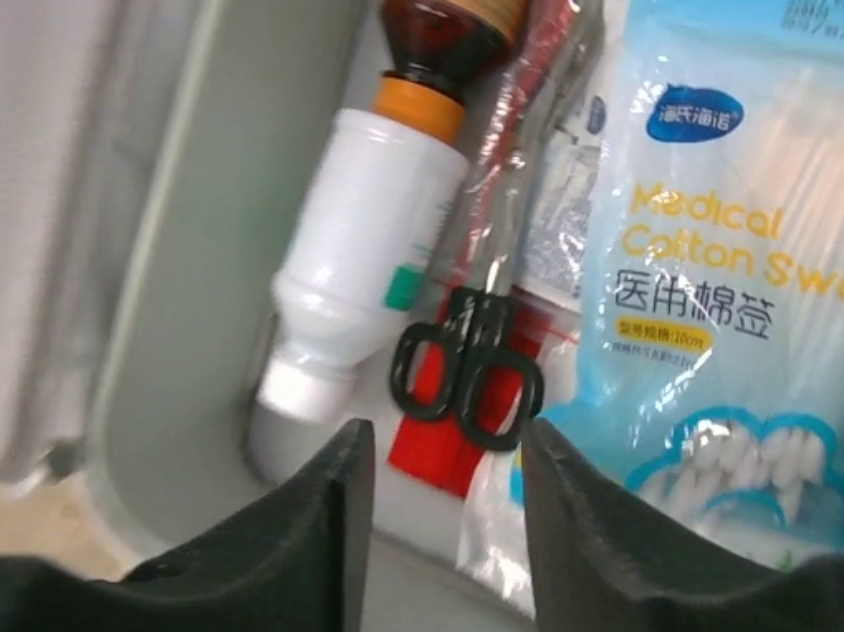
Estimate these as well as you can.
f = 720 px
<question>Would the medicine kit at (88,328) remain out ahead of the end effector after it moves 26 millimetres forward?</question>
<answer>Yes.</answer>
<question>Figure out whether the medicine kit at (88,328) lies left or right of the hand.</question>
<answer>That's left.</answer>
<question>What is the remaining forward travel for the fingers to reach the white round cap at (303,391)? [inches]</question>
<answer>About 2.2 inches.</answer>
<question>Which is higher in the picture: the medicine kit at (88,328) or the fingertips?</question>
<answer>In the picture, the medicine kit at (88,328) appears higher than the fingertips.</answer>
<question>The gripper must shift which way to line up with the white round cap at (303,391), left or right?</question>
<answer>My answer: left.</answer>
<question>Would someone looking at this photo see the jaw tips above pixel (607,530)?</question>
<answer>Yes.</answer>
